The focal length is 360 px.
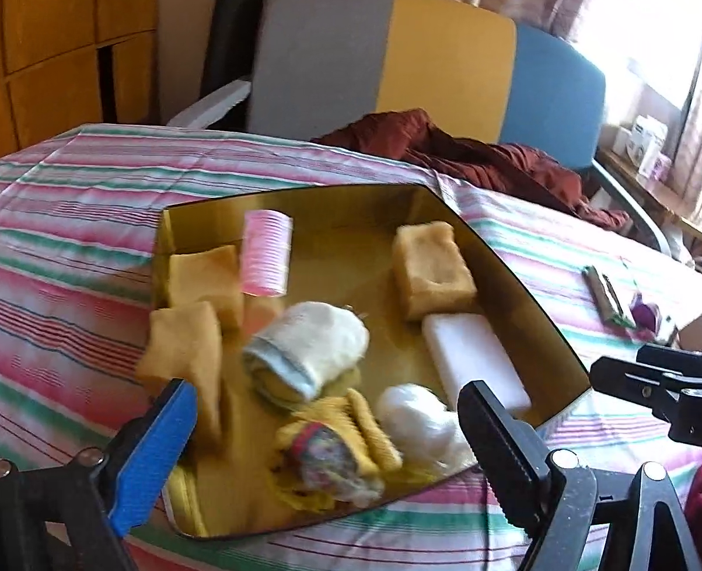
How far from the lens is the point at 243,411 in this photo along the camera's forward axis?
0.217 m

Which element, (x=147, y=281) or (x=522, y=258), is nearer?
(x=147, y=281)

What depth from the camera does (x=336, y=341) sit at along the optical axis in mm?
220

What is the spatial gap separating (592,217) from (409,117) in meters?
0.421

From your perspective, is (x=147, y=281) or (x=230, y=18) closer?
(x=147, y=281)

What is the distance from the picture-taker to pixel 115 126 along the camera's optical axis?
0.540 meters

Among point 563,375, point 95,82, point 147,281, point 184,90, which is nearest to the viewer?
point 563,375

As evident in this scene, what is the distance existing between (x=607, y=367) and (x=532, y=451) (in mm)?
102

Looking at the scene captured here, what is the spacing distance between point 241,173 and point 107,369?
0.315 metres

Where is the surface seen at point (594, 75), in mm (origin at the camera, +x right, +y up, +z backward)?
(811, 674, -820)

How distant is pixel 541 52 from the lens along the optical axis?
807 mm

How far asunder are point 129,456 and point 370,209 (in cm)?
33.7

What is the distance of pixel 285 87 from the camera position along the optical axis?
0.913 meters

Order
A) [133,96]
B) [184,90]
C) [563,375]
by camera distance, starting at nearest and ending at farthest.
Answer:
1. [563,375]
2. [133,96]
3. [184,90]

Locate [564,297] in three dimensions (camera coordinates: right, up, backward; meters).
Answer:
(0.249, -0.014, -0.364)

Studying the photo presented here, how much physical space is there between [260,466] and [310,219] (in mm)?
241

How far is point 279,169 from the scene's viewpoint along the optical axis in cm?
46.4

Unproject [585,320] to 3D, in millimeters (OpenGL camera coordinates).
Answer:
(265, -39, -342)

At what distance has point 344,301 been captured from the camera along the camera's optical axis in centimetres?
30.3

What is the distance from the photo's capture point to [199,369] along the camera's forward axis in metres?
0.158

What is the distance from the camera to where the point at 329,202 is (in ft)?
1.154

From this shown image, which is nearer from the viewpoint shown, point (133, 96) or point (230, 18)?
point (230, 18)

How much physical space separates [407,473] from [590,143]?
1.204 metres
